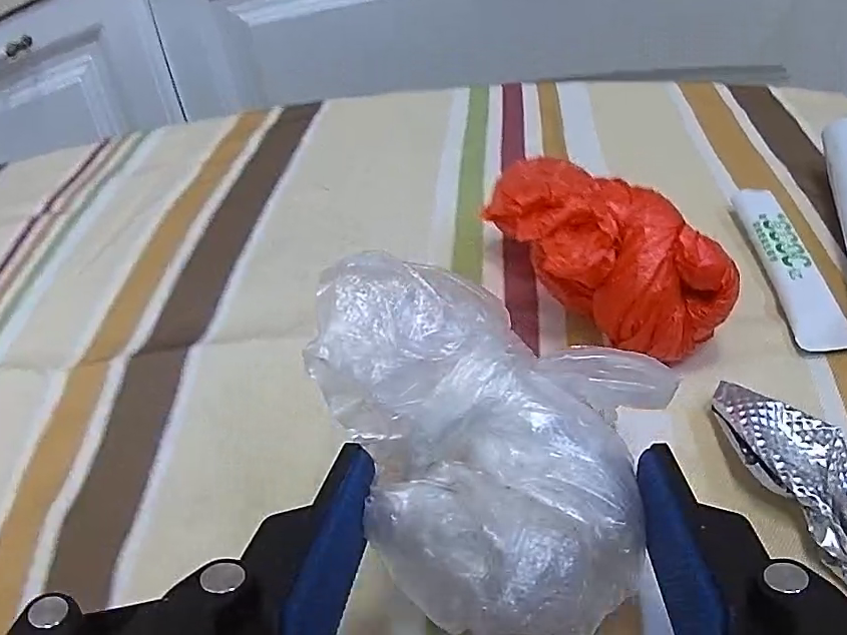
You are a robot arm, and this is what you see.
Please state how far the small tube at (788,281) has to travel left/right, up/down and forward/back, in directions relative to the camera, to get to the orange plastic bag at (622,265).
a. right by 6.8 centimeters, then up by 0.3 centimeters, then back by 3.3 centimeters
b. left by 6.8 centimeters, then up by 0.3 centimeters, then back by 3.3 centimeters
b
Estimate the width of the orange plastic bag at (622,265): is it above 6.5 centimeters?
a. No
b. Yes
a
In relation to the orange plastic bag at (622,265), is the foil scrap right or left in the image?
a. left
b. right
b
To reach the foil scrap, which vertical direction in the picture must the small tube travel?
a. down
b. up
a
